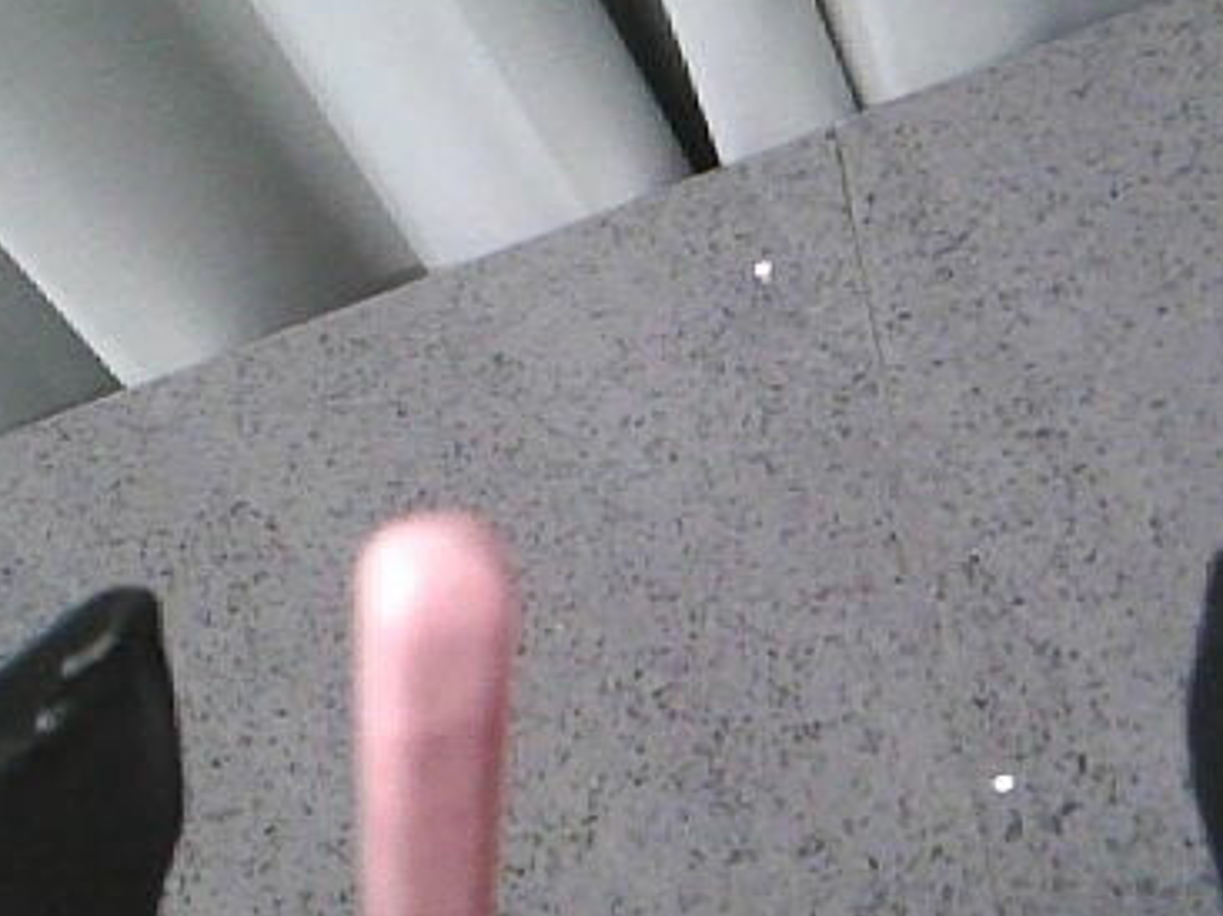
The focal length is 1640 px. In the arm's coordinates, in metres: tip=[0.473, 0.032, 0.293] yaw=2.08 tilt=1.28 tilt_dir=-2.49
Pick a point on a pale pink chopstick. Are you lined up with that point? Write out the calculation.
Pale pink chopstick: pixel (432, 580)
Spot straight below the gripper: below the picture
Offset right in the picture ≈ 0.004 m
Offset up in the picture ≈ -0.019 m (measured parallel to the ground, though from here the point appears above the landing spot)
Picture right, in the arm's axes = (cos(yaw), sin(yaw)) = (cos(2.08), sin(2.08)) = (-0.487, 0.873)
Picture up, in the arm's axes = (-sin(yaw), cos(yaw)) = (-0.873, -0.487)
Move = offset right * picture right + offset up * picture up = 0.004 * (-0.487, 0.873) + (-0.019) * (-0.873, -0.487) = (0.015, 0.013) m
New position = tip + move = (0.473, 0.032) + (0.015, 0.013) = (0.488, 0.045) m
Distance to move = sqrt(0.015^2 + 0.013^2) = 0.01985 m
Lined up (within 0.02 m)? 0.01985 < 0.02, so yes
